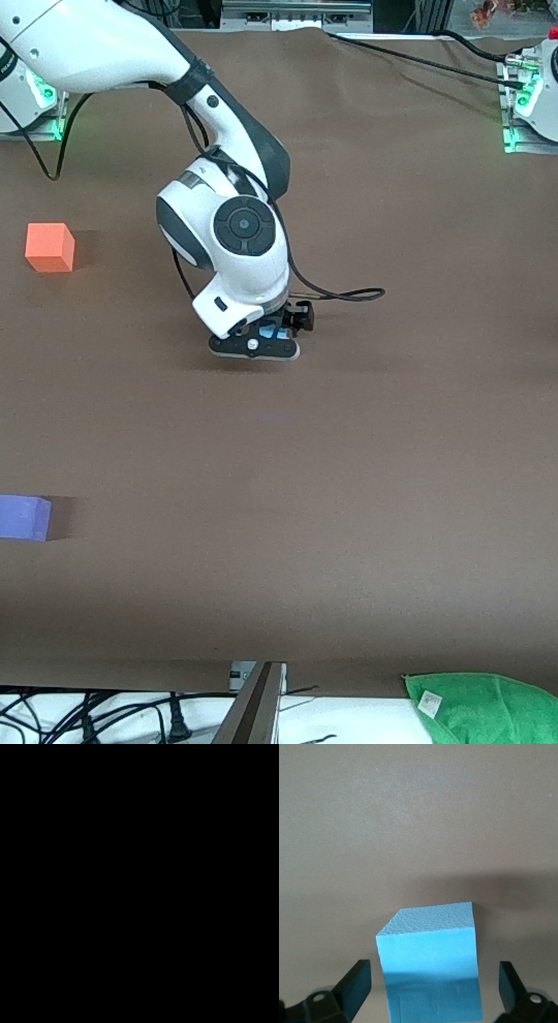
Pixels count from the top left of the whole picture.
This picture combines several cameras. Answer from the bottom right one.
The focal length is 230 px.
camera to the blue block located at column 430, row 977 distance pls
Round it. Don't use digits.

thirteen centimetres

